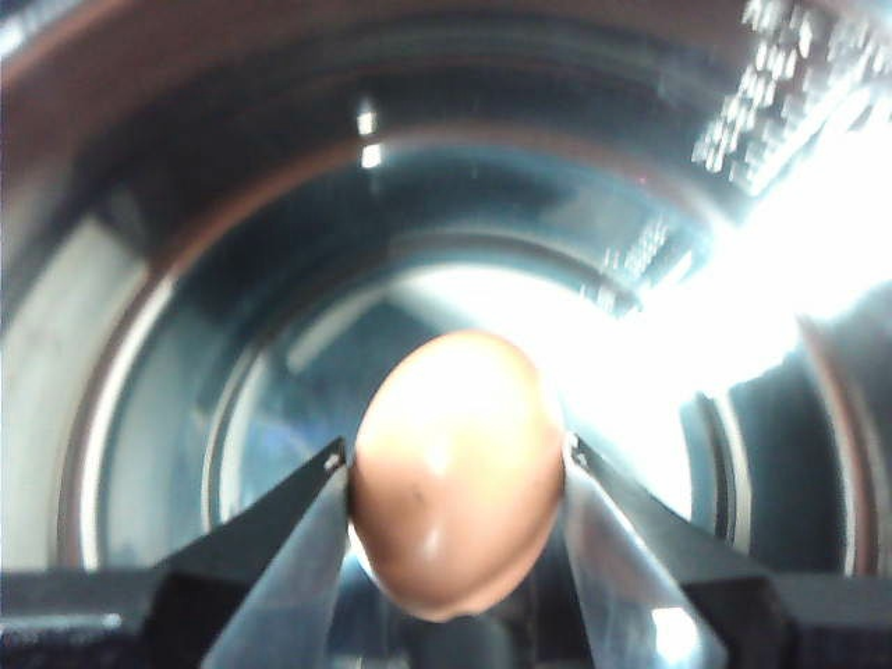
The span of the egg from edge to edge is 4.0cm.
